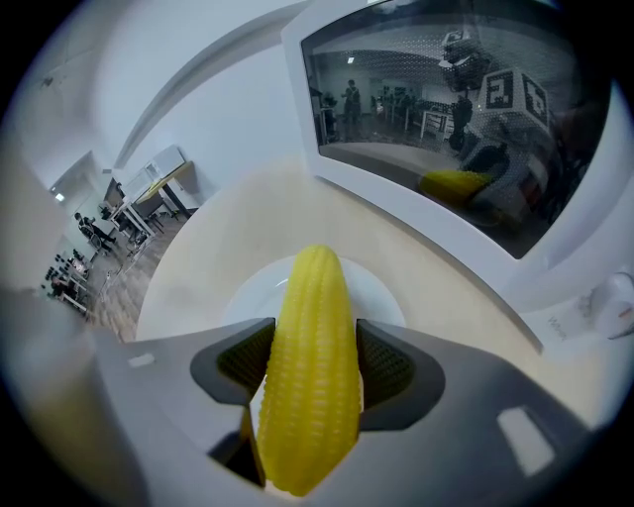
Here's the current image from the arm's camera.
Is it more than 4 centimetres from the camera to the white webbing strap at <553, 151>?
Not visible
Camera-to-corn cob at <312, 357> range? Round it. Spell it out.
Eight centimetres
